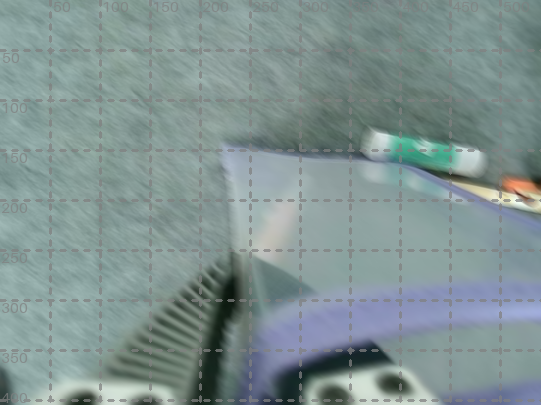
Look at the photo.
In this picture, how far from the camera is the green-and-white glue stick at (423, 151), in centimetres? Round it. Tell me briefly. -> 27 cm from the camera.
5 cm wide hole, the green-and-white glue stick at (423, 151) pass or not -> yes
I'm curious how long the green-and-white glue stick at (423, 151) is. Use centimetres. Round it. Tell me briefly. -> 8 cm end to end.
